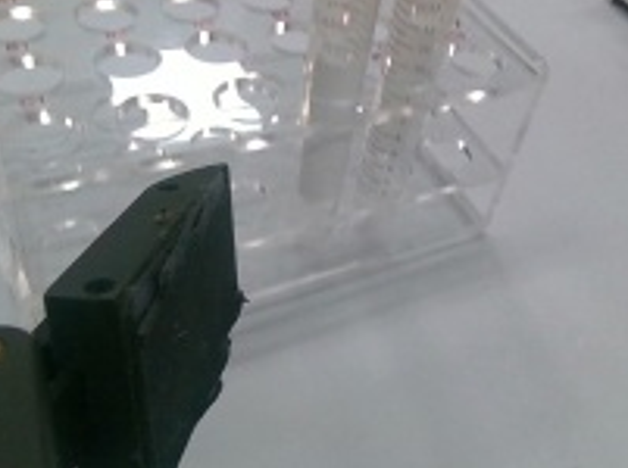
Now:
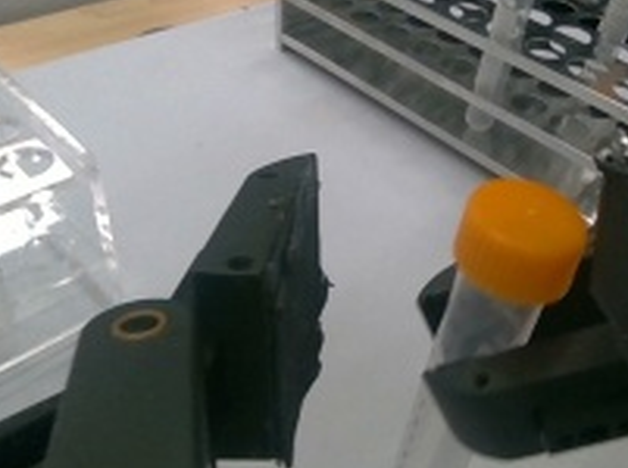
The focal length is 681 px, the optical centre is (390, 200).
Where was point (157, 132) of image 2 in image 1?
hidden
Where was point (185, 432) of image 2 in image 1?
on the gripper
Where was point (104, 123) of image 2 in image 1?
hidden
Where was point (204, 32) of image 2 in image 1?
out of view
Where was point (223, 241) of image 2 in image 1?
on the gripper
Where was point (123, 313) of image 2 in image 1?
on the gripper
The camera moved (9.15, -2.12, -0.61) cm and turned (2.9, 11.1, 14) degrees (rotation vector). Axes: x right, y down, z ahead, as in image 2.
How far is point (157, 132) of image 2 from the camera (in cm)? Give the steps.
Match in image 1: hidden, so can't triangulate
Depth ≈ 35.4 cm
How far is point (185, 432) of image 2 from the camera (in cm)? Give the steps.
Match in image 1: it moves with the camera, so can't triangulate
Depth ≈ 5.6 cm
